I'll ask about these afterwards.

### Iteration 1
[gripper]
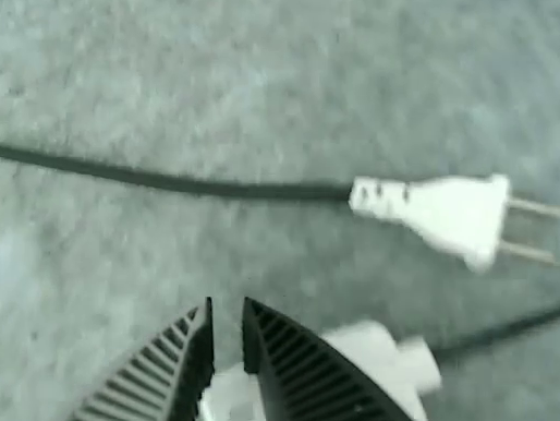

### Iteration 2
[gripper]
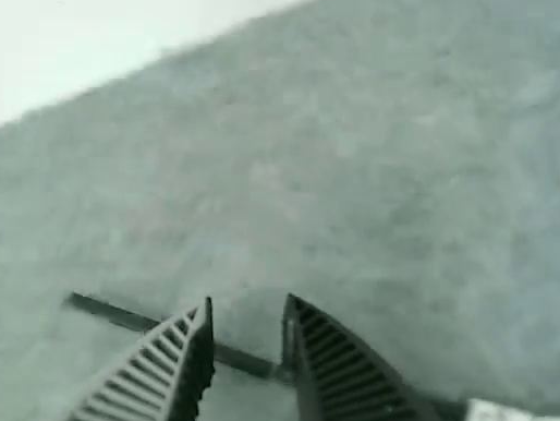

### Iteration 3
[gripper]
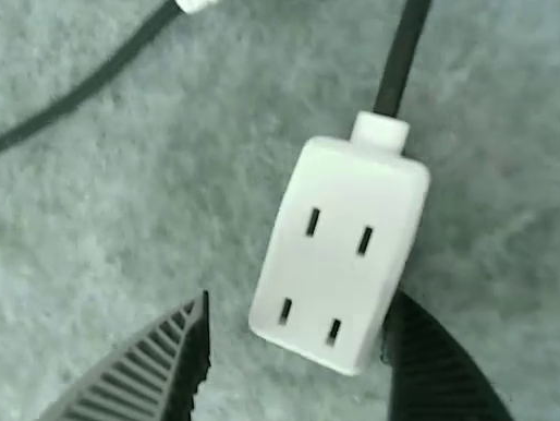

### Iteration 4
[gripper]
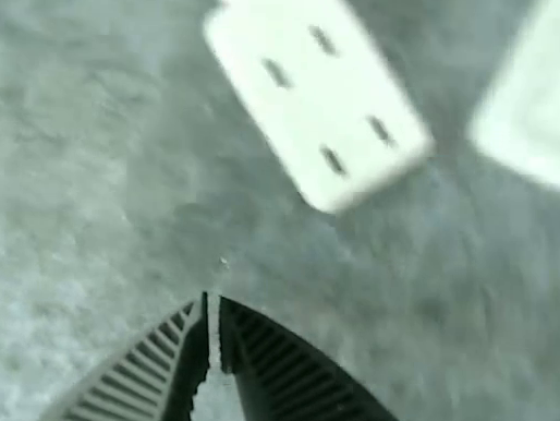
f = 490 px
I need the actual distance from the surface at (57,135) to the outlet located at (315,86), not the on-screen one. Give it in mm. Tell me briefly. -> About 70 mm apart.
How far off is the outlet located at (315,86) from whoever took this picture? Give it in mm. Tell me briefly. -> Roughly 106 mm from the viewpoint.
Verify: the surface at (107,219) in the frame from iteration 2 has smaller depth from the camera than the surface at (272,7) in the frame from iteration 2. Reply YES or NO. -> YES
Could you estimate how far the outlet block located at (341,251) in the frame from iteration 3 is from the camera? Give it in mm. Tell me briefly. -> 98 mm.
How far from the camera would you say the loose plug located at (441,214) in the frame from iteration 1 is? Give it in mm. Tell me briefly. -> 131 mm or so.
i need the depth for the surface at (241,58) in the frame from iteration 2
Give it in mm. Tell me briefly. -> Somewhere near 240 mm.
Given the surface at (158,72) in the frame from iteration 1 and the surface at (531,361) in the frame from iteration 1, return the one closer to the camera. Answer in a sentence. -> The nearer one is the surface at (531,361) in the frame from iteration 1.
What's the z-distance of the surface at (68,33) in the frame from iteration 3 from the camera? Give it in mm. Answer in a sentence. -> That's 149 mm.
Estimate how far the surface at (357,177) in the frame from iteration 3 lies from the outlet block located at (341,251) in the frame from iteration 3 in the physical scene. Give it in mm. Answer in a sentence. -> I'd say 15 mm.
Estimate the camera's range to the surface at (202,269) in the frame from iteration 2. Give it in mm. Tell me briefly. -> About 172 mm from the camera.
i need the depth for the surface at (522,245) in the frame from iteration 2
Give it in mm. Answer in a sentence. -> It's 159 mm away.
